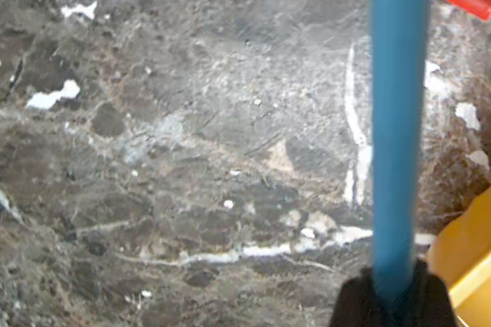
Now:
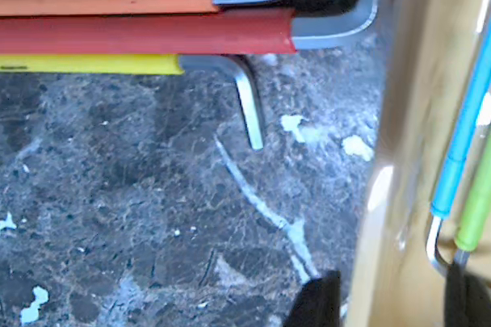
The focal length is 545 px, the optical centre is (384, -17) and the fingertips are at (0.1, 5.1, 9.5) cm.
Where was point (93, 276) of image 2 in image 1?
[141, 99]
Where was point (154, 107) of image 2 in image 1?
out of view
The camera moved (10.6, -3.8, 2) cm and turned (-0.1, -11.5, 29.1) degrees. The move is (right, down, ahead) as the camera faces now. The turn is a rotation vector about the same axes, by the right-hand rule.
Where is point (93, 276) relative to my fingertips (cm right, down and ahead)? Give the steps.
In image 1: (141, 99)
Lens distortion: small
Corrected for the turn = (141, 99) rotated by (0.1, 11.5, -29.1) degrees = (339, 164)
Shift in x = 339 − 93 = 246 px
Pixels from centre = 339 − 384 = -45 px
Depth = (focal length × move right − pixels from centre × move ahead) ÷ shift = (545 × 10.6 − (-45) × 2) ÷ 246 = (5777 − (-90)) ÷ 246 = 5867 ÷ 246 = 23.8 cm
Right of the camera ≈ -12.7 cm
Down from the camera ≈ 11.9 cm
Offset = (right, down, depth) − fingertips = (-12.7, 11.9, 23.8) − (0.1, 5.1, 9.5) = (-12.8, 6.8, 14.3) cm
Between the fingers? no
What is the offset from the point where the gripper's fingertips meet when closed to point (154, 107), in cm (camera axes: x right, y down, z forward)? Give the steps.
In image 1: out of view, so can't triangulate
Depth ≈ 20.5 cm
Right of the camera ≈ -8.7 cm
Down from the camera ≈ 4.3 cm
Offset = (right, down, depth) − fingertips = (-8.7, 4.3, 20.5) − (0.1, 5.1, 9.5) = (-8.8, -0.8, 11.0) cm
Between the fingers? no
